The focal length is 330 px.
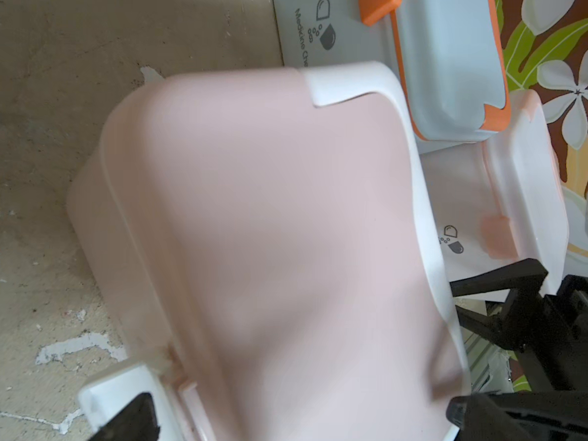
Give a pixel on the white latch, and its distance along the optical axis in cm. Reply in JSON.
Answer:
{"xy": [112, 393], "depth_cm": 11.0}

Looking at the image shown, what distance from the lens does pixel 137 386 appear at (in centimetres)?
10.7

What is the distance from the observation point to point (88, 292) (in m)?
0.213

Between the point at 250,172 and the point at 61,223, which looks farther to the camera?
the point at 61,223

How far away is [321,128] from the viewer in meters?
0.125

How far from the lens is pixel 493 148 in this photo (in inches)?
12.68

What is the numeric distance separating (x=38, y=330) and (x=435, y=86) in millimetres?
284

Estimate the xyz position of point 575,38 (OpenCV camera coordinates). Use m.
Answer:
(0.451, -0.272, 0.510)

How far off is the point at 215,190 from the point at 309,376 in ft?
0.220

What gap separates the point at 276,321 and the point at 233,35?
272 mm

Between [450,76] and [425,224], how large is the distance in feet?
0.369

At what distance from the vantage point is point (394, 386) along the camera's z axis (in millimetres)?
149

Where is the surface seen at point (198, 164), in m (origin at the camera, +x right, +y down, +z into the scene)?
(-0.027, -0.015, 0.095)

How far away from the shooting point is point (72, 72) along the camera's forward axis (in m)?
0.220

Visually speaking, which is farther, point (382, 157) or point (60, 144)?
point (60, 144)

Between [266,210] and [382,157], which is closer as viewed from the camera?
[266,210]

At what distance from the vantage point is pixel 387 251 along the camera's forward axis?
0.152 metres

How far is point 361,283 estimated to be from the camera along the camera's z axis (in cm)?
13.6
